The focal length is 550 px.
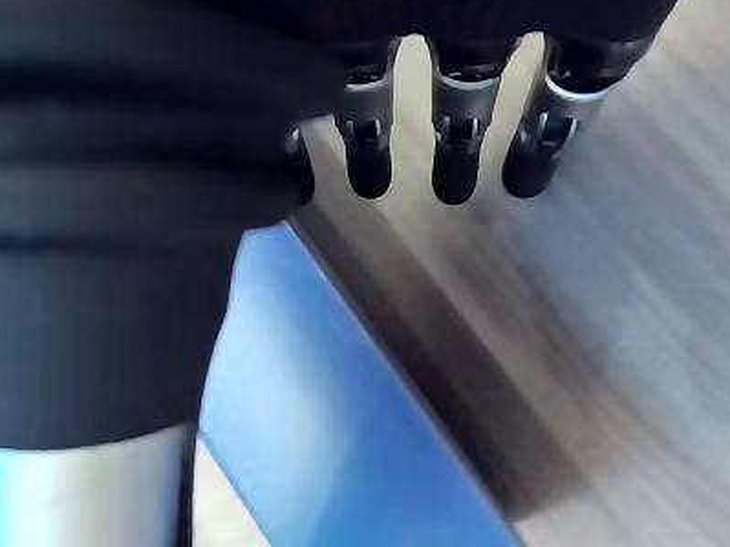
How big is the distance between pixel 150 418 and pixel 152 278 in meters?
0.02

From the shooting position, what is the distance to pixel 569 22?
7.3cm

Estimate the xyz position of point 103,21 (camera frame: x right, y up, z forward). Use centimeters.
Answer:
(-1.8, 1.7, 3.9)

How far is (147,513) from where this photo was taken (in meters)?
0.06

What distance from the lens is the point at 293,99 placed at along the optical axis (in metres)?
0.05

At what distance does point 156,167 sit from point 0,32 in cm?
1.3

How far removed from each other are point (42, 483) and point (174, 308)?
0.02 meters

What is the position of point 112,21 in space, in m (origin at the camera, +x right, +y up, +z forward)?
(-0.017, 0.017, 0.039)

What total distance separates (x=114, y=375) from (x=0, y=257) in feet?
0.05

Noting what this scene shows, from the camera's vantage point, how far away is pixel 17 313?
0.155 feet

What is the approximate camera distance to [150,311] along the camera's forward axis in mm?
52

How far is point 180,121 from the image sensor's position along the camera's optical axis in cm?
4.4

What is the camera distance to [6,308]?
47 mm

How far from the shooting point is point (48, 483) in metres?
0.05

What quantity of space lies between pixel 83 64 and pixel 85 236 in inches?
0.50

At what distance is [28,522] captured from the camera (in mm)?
54

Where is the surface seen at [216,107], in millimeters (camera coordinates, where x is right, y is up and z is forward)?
(-12, 13, 45)
